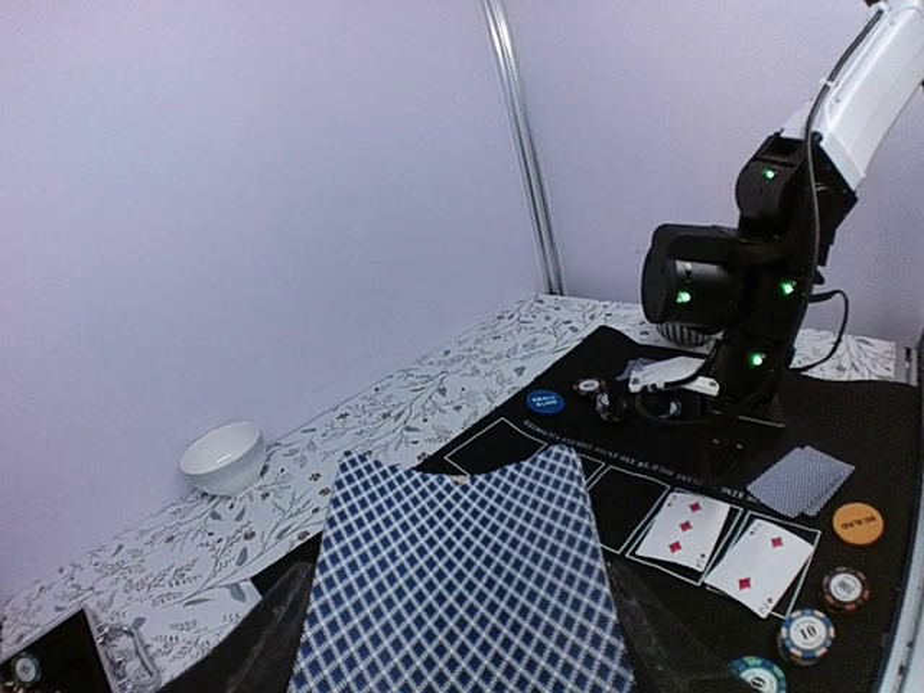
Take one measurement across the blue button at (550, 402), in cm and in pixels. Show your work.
Actual size ≈ 4.5 cm
Edges: (527, 402), (563, 402)
Size in the image = 563 - 527 = 36 px
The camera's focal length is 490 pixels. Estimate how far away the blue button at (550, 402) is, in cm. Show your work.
Depth = focal length * actual size / size in the image = 490 * 4.5 / 36 = 61.2 cm
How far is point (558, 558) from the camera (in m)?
0.092
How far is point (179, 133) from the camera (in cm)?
53.3
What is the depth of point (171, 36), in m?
0.490
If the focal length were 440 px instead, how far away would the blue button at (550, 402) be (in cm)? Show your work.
Depth = focal length * actual size / size in the image = 440 * 4.5 / 36 = 55.0 cm
